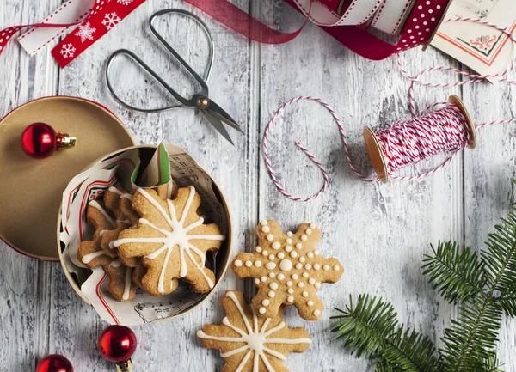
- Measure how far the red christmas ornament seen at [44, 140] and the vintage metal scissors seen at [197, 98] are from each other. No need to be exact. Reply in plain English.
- Around 118 mm.
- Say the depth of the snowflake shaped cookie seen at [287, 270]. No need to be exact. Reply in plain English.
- Roughly 632 mm from the viewpoint.
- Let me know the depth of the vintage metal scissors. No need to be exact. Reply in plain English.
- Estimated at 644 mm.
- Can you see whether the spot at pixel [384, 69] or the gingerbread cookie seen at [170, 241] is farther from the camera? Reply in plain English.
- I think the spot at pixel [384, 69].
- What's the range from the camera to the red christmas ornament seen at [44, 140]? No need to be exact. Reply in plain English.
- I'd say 598 mm.
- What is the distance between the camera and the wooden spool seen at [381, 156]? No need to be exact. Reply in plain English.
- Maybe 623 mm.
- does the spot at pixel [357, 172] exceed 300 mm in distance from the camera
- Yes.
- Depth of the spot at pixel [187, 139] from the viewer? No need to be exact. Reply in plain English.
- Roughly 652 mm.
